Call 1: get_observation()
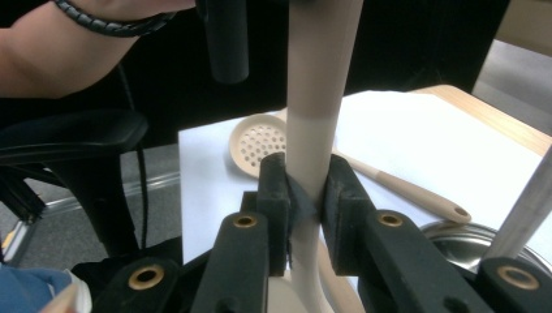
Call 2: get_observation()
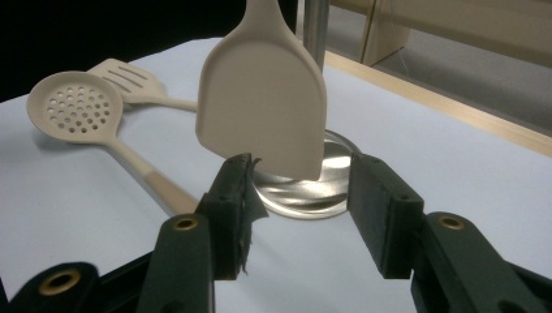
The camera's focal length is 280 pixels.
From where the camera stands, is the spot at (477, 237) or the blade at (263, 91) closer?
Between the spot at (477, 237) and the blade at (263, 91), the one more in the foreground is the spot at (477, 237).
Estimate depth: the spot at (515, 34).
The spot at (515, 34) sits 124.3cm from the camera.
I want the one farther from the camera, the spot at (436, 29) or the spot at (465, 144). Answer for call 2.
Of the spot at (436, 29) and the spot at (465, 144), the more remote from the camera is the spot at (436, 29).
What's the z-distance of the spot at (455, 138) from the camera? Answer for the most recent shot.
Along the camera's viewing axis, the spot at (455, 138) is 36.8cm out.
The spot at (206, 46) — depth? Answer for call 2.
The distance from the camera to the spot at (206, 46) is 55.8cm.
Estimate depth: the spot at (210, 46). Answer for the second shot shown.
The distance between the lens and the spot at (210, 46) is 55.9cm.
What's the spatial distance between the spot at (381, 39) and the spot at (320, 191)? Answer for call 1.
A string stretched from the spot at (381, 39) to the spot at (320, 191) would measure 113.3cm.
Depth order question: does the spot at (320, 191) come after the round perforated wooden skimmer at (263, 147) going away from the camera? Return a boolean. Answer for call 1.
False
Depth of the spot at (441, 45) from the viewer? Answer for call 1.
Relative to the camera, the spot at (441, 45) sits at a depth of 115.6cm.
